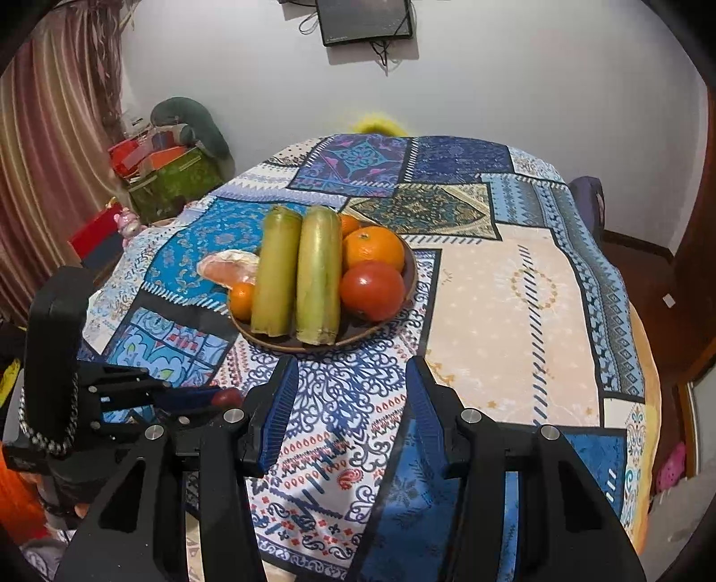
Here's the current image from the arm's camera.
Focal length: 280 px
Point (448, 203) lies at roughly 405 mm from the camera.
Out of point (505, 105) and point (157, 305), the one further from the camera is point (505, 105).
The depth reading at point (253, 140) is 1342 mm.
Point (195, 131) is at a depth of 1200 mm.
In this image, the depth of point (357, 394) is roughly 196 mm.
